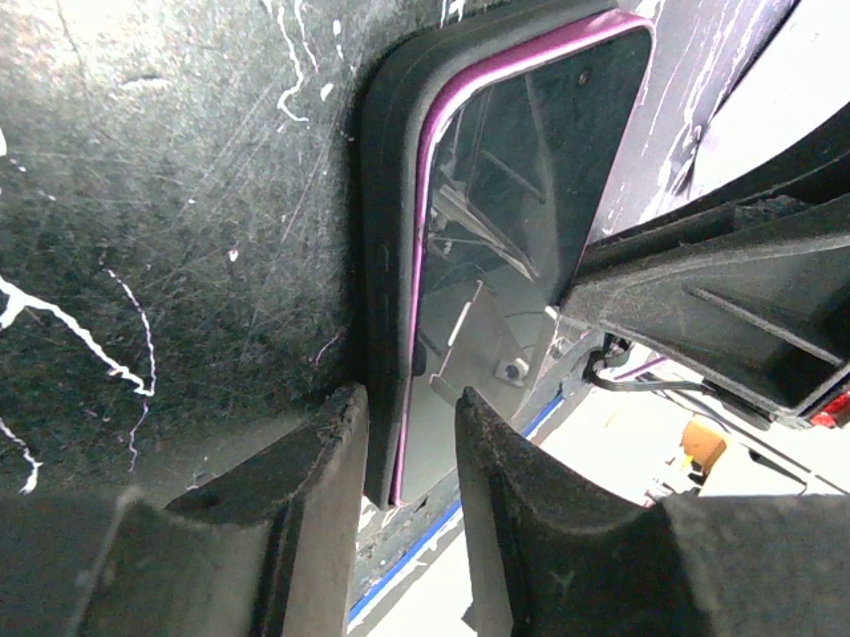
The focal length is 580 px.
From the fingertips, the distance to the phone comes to 79 mm.
